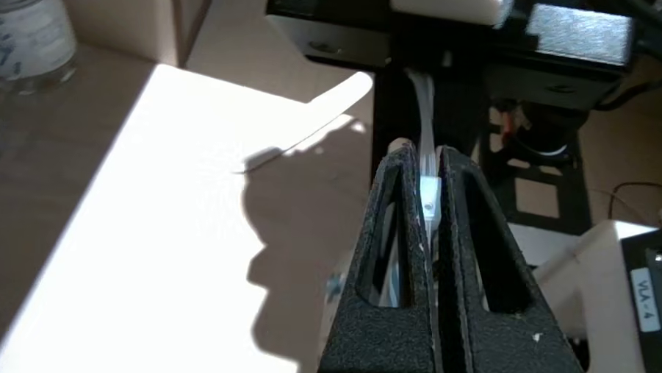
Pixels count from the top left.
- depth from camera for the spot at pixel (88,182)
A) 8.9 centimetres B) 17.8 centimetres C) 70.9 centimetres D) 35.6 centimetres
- D)
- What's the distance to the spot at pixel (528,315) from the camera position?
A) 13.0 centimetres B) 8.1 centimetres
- B)
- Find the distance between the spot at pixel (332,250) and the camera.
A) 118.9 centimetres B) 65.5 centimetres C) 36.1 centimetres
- C)
